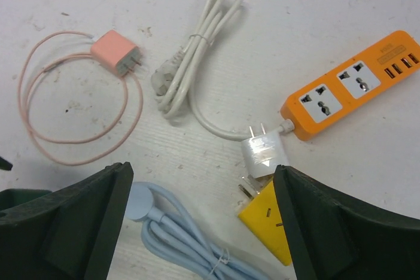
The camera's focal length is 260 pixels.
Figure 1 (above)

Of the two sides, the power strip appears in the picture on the right.
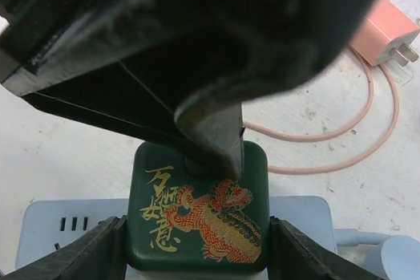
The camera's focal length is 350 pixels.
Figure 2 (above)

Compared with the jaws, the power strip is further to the left in the image.
